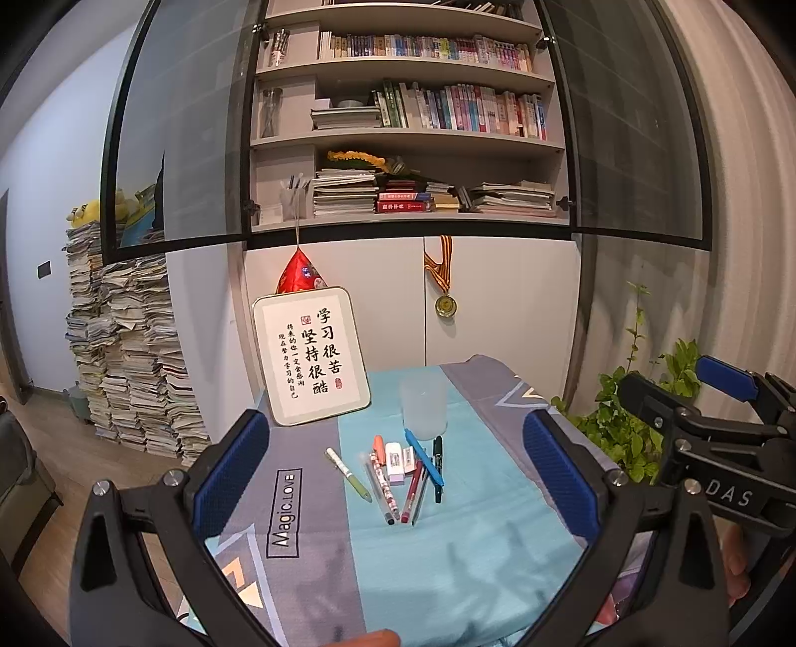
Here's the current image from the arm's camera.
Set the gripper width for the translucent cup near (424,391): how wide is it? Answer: I'd estimate 2.8 in.
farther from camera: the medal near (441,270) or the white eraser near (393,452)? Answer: The medal, I'd say.
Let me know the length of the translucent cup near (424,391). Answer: around 4.5 in
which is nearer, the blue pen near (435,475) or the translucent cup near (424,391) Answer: It looks like the blue pen is nearer.
